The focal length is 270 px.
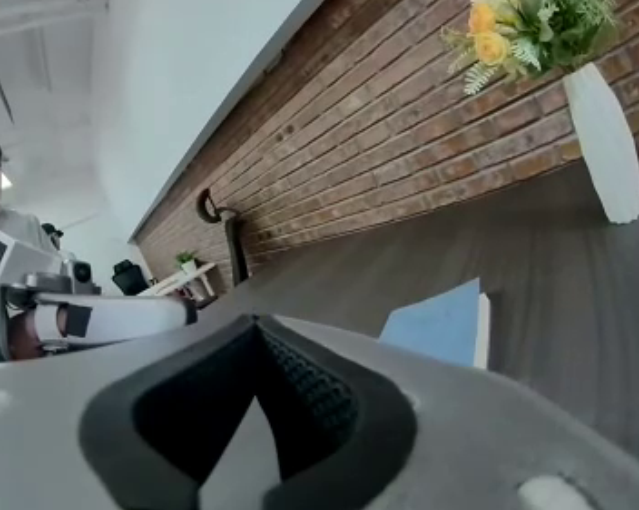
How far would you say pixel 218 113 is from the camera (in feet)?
3.142

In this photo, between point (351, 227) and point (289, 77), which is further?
point (351, 227)

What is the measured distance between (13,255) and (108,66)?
239.4cm

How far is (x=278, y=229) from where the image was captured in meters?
1.282

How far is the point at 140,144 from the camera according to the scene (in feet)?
5.244

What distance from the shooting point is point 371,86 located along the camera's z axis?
26.67 inches

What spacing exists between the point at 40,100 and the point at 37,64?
580mm

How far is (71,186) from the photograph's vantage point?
3287mm

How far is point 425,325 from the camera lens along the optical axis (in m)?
0.395

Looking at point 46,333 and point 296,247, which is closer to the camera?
point 46,333

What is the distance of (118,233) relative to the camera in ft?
12.096

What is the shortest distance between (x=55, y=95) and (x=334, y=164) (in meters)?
3.161

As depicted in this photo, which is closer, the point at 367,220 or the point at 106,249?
the point at 367,220

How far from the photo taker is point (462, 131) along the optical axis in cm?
62.1

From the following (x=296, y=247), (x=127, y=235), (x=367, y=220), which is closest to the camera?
(x=367, y=220)

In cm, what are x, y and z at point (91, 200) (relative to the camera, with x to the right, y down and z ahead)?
(-370.9, -72.2, 349.7)

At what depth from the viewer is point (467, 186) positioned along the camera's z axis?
0.690 m

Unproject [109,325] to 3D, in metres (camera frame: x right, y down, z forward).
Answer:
(-0.123, 0.051, 0.141)

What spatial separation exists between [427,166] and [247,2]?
28.07 inches

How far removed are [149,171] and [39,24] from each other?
4.380 feet

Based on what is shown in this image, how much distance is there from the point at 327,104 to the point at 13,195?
519.1cm

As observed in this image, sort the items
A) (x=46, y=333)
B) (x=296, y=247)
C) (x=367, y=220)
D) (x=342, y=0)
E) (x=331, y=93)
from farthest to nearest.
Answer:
(x=296, y=247) > (x=367, y=220) > (x=331, y=93) > (x=342, y=0) > (x=46, y=333)

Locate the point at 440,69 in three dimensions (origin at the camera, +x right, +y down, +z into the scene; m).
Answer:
(0.315, -0.421, 0.562)
